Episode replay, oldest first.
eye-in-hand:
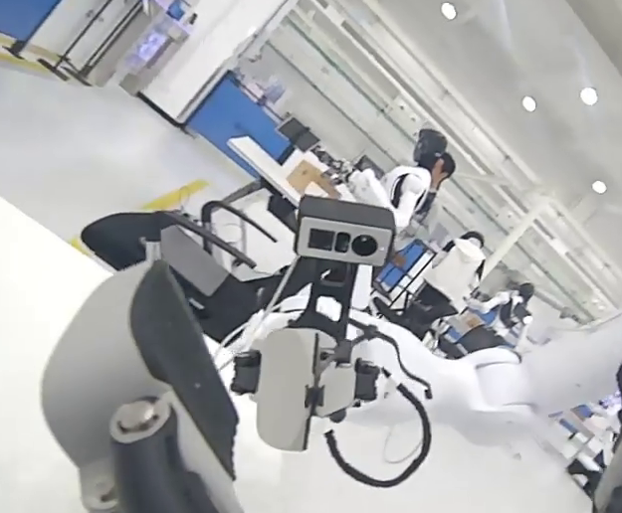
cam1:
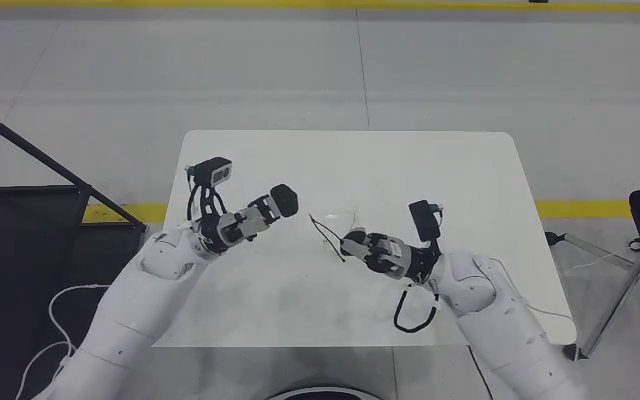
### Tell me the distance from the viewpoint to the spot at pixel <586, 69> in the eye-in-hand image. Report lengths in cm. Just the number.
426

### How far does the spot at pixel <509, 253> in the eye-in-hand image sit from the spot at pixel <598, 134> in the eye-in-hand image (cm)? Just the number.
172

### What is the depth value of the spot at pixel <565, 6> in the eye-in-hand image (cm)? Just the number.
402

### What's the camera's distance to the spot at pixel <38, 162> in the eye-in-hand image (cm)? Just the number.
273

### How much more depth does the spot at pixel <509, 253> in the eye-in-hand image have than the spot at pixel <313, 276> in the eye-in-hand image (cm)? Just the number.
529

